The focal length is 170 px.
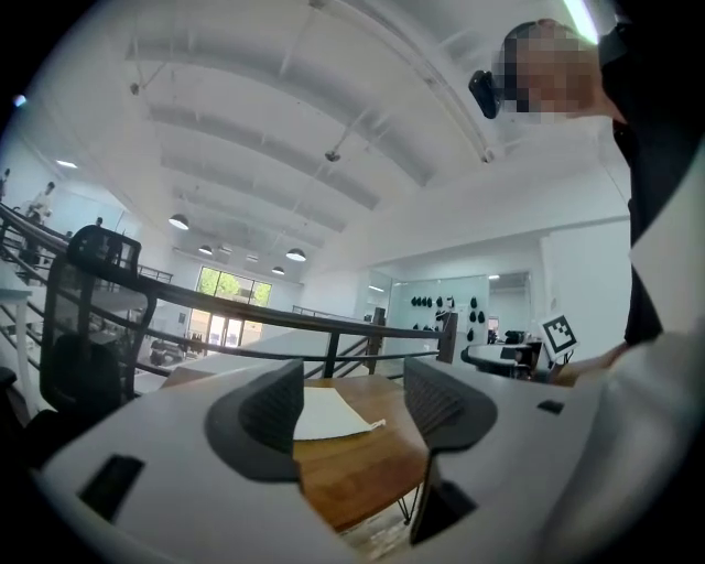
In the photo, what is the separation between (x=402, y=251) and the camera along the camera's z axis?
3097 mm

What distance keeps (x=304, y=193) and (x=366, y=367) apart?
13.976 ft

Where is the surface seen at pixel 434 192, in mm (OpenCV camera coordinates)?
(1493, -1670, 2786)

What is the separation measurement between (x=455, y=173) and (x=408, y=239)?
1.570 meters

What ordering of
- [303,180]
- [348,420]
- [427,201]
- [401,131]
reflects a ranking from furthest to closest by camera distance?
[303,180], [427,201], [401,131], [348,420]

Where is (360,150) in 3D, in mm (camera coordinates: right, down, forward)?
(87, -2402, 2629)

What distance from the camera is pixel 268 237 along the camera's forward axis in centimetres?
595.7

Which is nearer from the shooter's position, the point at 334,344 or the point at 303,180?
the point at 334,344

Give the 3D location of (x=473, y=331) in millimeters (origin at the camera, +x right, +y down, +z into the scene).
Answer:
(2793, 1226, 3408)

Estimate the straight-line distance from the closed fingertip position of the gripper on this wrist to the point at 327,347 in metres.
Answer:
0.947

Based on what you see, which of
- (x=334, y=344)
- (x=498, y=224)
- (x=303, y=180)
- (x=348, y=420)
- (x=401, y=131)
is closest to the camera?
(x=348, y=420)

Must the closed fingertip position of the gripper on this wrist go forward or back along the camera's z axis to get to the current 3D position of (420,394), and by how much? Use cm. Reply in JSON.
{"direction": "back", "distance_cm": 3.8}

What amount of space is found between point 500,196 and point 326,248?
5276 mm

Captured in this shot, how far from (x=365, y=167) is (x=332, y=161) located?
1.351 m

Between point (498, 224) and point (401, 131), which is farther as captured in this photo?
point (401, 131)

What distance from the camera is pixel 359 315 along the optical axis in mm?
4331

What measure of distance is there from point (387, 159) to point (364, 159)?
1.851ft

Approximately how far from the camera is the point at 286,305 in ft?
18.898

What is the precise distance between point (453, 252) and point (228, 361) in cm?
373.3

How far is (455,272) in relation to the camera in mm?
4037

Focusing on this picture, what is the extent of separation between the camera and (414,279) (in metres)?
5.116

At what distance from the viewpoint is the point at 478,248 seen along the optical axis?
7.334 ft

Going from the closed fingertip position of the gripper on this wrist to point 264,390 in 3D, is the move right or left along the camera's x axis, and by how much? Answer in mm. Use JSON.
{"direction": "left", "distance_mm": 45}

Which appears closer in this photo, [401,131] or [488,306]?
[401,131]

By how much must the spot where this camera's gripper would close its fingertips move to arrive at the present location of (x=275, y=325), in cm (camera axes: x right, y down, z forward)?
(-42.4, 18.5, 69.0)

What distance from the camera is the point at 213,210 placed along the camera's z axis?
412.7cm

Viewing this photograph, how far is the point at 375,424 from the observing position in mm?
424
